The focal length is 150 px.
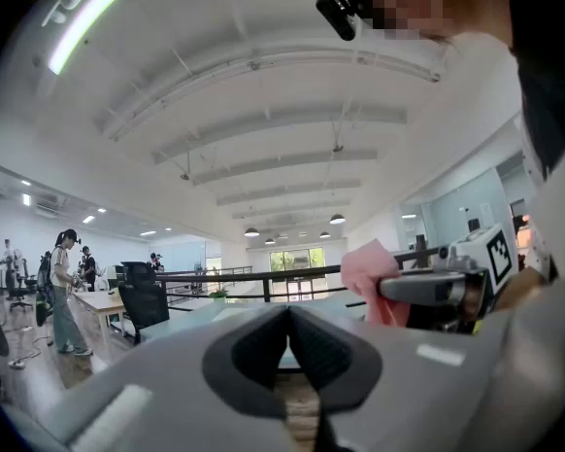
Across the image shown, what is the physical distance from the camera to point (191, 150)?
9.025ft

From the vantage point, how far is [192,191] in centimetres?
445.4

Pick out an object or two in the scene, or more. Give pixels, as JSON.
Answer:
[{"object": "cloth", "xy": [367, 271]}]

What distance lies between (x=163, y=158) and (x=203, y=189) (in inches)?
78.80

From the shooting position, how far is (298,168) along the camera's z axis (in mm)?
4368

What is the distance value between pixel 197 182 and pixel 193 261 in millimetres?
3142

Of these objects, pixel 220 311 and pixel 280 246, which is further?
pixel 280 246

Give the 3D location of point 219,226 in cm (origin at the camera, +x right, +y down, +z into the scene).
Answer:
(-269.2, -1.5, 601.9)

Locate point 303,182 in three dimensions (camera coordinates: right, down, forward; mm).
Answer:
(751, -1589, 5173)

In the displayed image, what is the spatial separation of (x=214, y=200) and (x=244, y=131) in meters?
3.741

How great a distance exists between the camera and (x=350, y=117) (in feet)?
7.718

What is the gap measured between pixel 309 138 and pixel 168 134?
10.199 feet

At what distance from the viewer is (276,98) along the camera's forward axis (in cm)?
213.6

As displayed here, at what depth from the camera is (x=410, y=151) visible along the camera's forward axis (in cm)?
260.3

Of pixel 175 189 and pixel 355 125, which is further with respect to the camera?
pixel 175 189

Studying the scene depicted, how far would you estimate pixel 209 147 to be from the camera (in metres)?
3.064

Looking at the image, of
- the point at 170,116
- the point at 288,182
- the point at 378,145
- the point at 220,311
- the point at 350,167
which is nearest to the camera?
the point at 220,311

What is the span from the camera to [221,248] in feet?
18.653
